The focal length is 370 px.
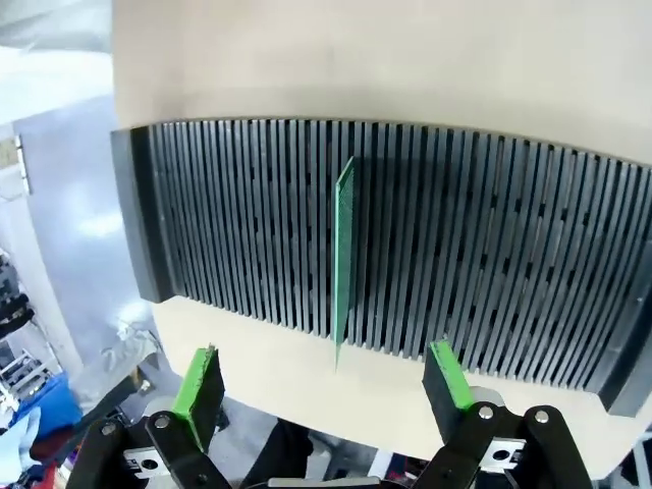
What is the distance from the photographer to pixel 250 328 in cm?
37.9

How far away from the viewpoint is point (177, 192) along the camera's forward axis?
31.5 centimetres

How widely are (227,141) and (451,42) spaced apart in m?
0.18

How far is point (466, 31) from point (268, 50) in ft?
0.48

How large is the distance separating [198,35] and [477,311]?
31.8 cm

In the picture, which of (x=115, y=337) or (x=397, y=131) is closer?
(x=397, y=131)

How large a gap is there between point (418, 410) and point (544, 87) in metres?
0.30

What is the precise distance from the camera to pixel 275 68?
0.847 feet

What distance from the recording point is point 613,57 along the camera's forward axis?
0.530 feet

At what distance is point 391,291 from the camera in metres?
0.27

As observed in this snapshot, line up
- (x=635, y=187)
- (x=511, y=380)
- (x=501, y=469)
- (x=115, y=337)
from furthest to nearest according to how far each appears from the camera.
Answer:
(x=115, y=337) → (x=511, y=380) → (x=635, y=187) → (x=501, y=469)

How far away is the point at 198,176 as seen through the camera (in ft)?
0.98

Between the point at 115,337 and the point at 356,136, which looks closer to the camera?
the point at 356,136

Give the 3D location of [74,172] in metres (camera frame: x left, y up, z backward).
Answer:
(1.734, 0.535, -2.106)

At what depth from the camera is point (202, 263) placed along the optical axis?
1.096ft

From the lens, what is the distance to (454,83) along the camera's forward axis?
0.21m

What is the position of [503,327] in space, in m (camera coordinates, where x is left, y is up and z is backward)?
(-0.130, -0.057, -0.245)

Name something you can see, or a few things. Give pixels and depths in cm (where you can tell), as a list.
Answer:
- PCB (343, 255)
- slotted rack (508, 233): 21.9 cm
